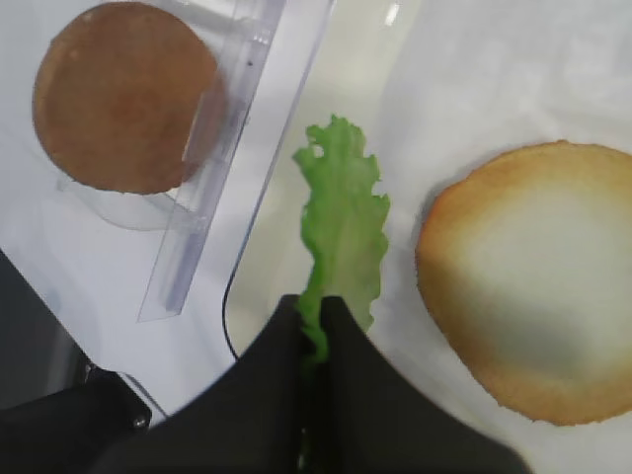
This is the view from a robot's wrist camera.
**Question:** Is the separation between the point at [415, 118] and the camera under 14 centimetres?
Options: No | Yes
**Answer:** No

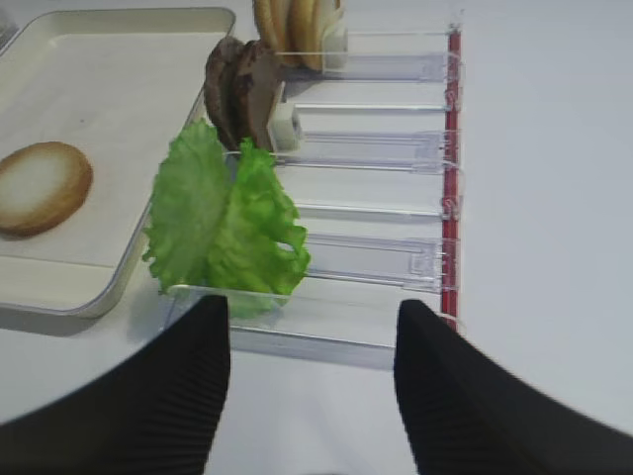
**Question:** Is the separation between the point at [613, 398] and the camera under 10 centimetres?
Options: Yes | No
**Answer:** No

